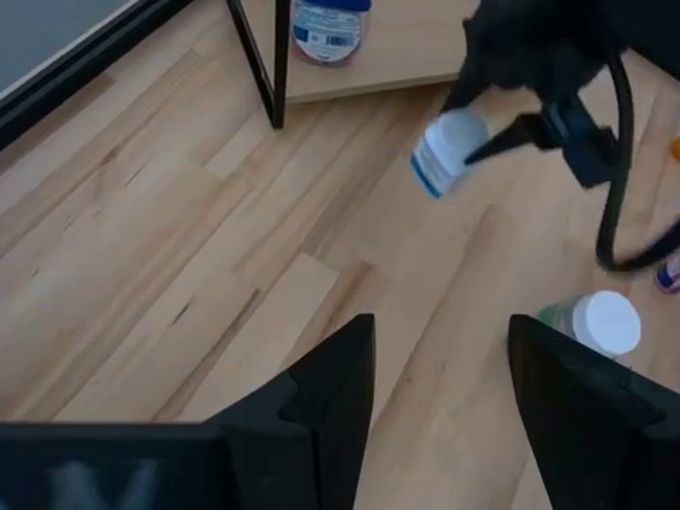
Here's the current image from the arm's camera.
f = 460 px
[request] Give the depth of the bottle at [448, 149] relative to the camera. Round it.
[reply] The bottle at [448, 149] lies at roughly 35 centimetres from the camera.
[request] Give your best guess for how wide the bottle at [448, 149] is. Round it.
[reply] The span of the bottle at [448, 149] from edge to edge is 4 centimetres.
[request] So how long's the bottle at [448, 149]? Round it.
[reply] Taking its longest dimension, the bottle at [448, 149] measures about 7 centimetres.
